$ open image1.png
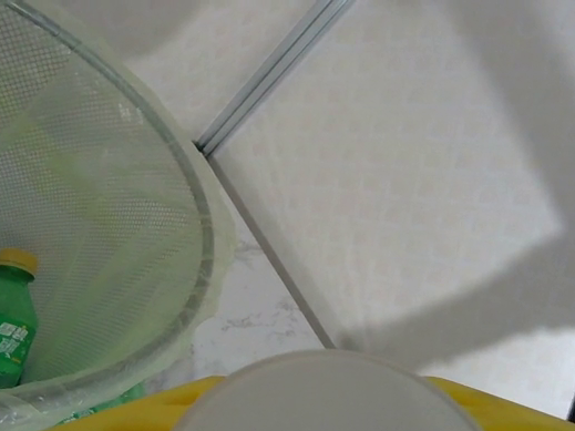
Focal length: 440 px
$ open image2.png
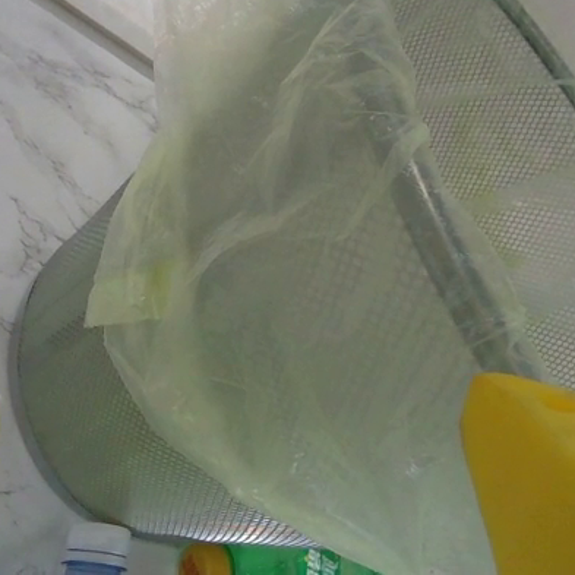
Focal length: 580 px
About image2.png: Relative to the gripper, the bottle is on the left.
